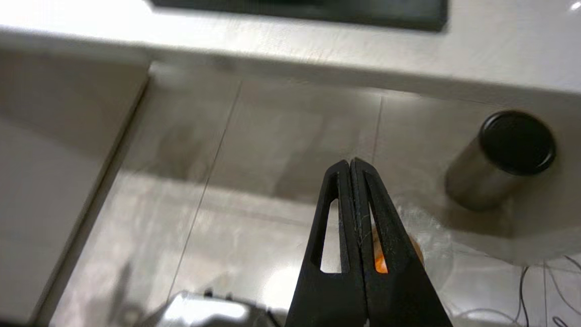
Is the brushed steel cylinder more than 0.3m wide, edge to edge? Write 1 for yes and 0 for no.
Answer: 0
Looking at this picture, how long is the brushed steel cylinder in m? No need to be exact.
Answer: 0.37m
What distance separates the brushed steel cylinder from the camera in m? No need to be exact.
Answer: 1.00m
